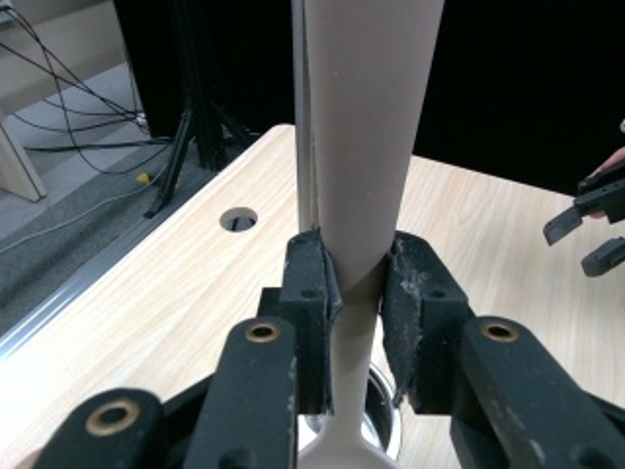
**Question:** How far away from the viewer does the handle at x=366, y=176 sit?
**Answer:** approximately 8.1 centimeters

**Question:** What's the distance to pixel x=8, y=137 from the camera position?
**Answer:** approximately 151.0 centimeters

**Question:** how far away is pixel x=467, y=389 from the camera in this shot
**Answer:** approximately 7.3 centimeters

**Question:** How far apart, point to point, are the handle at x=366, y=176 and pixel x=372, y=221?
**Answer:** approximately 1.2 centimeters

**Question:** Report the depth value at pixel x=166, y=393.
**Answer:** approximately 38.8 centimeters

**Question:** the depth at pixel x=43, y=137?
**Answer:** approximately 196.1 centimeters

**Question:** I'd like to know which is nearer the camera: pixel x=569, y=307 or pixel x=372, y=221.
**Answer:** pixel x=372, y=221

